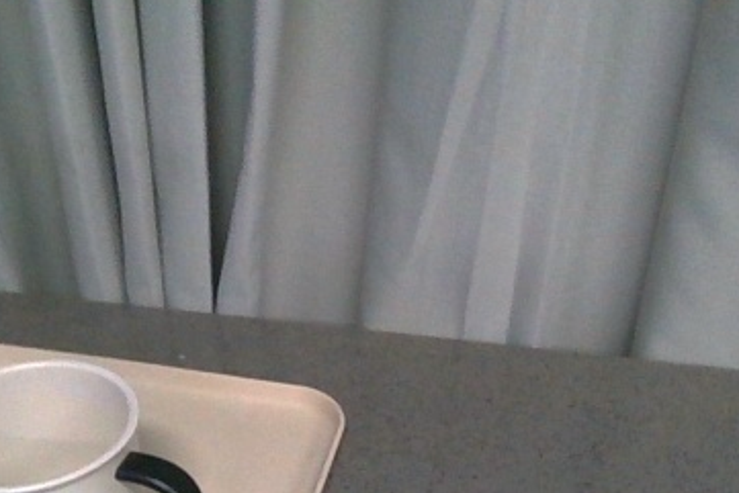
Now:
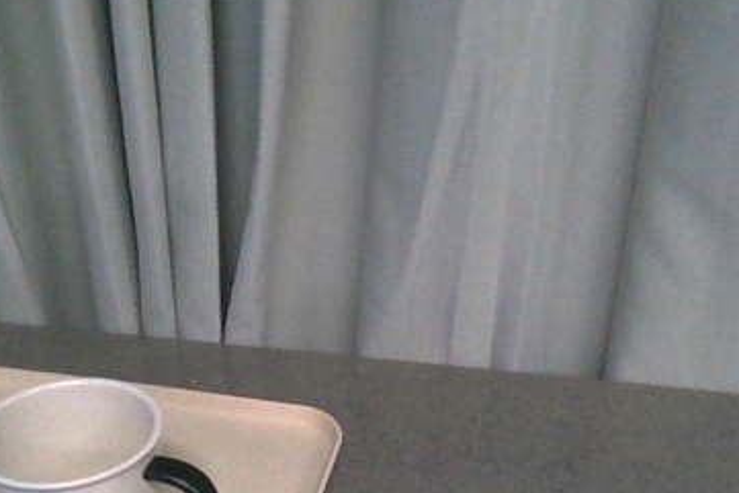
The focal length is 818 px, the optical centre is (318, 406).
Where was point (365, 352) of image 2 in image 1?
[370, 324]
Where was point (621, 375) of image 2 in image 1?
[651, 352]
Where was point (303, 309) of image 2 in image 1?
[303, 277]
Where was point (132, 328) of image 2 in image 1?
[115, 294]
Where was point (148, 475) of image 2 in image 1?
[121, 476]
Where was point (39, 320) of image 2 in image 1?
[14, 283]
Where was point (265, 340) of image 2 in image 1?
[260, 309]
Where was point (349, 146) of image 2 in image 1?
[354, 94]
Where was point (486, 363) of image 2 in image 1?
[503, 337]
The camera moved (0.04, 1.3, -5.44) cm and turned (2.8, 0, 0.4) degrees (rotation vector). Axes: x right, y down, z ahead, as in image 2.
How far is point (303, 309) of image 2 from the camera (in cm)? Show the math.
Match in image 1: (303, 277)
Lens distortion: small
Corrected for the turn = (303, 277) rotated by (-2.8, 0, -0.4) degrees = (302, 318)
Shift in y = 318 - 309 = 9 px, too small to triangulate
Depth by eye ≈ 64.5 cm
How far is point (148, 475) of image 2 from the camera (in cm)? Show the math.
Match in image 1: (121, 476)
Lens distortion: small
Corrected for the turn = (121, 476) rotated by (-2.8, 0, -0.4) degrees = (121, 518)
Shift in y = 518 - 475 = 43 px
Pixels from centre = 518 - 406 = 112 px
Depth = (focal length * move down - pixels from centre * move ahead) / shift = (818 * 1.3 - 112 * (-5.44)) / 43 = (1063.4 - (-609.28)) / 43 = 1672.68 / 43 = 38.9 cm
